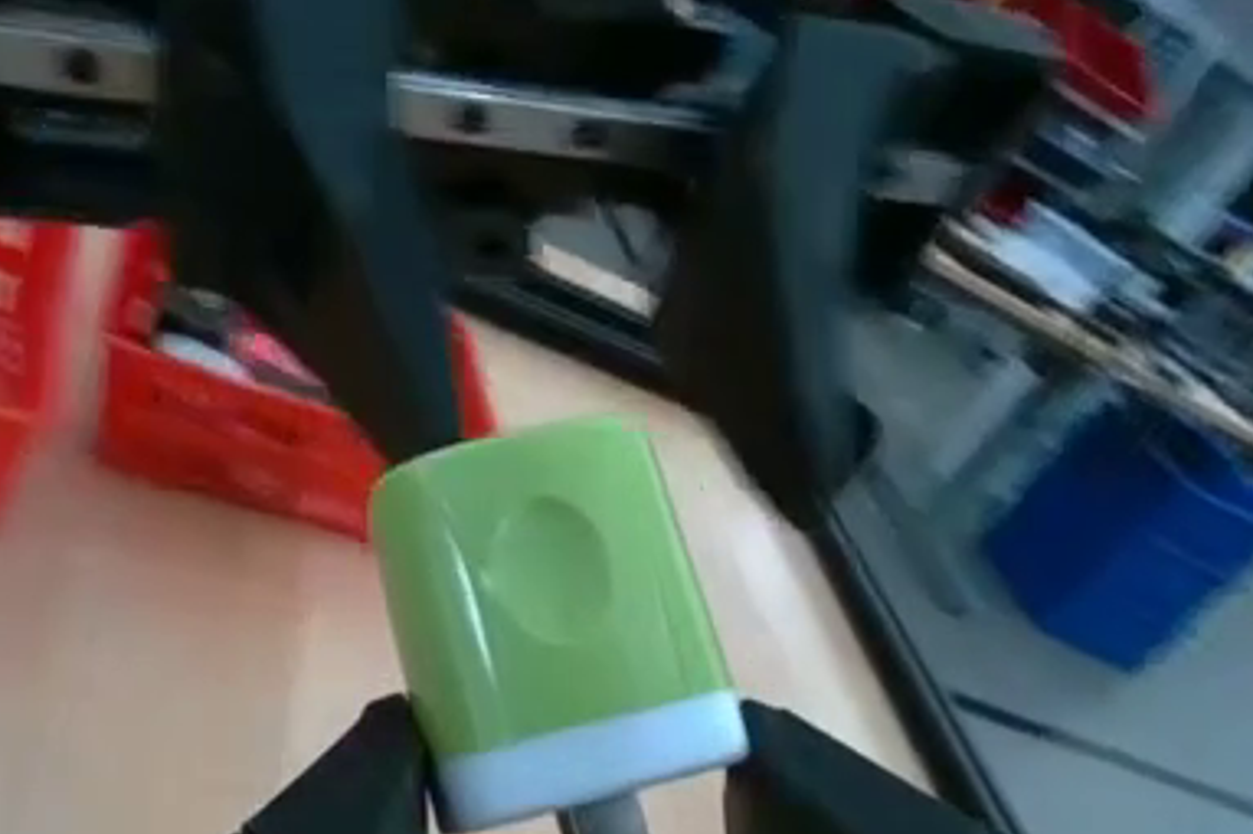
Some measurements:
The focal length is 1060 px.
What's the minimum gripper opening that fits around the green plug adapter at 570,688? (in cm)
2.7 centimetres
